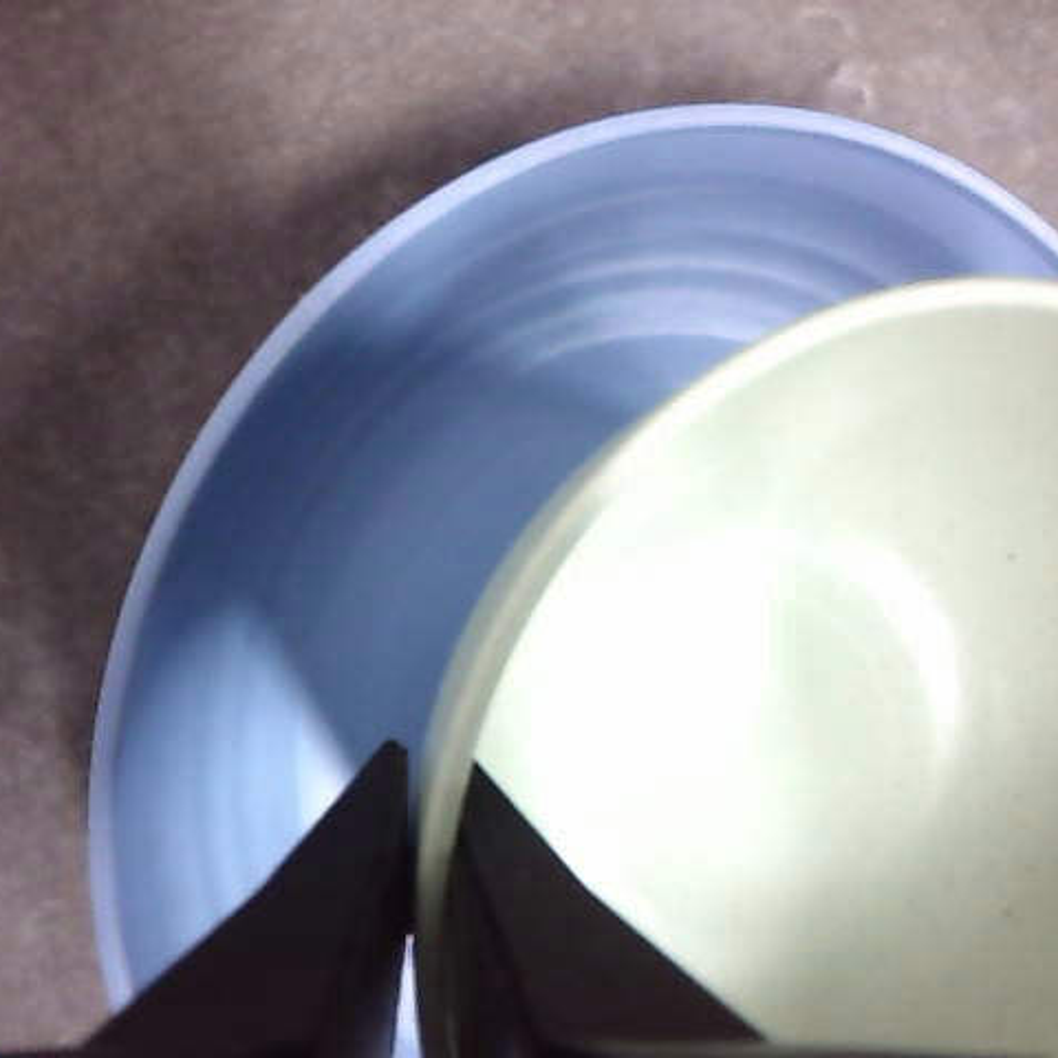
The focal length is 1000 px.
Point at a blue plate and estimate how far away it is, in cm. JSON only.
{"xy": [355, 486], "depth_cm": 15.5}
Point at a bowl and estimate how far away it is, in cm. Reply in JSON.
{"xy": [783, 671], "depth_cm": 15.0}
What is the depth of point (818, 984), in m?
0.145
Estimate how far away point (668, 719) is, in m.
0.146
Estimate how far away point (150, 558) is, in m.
0.132
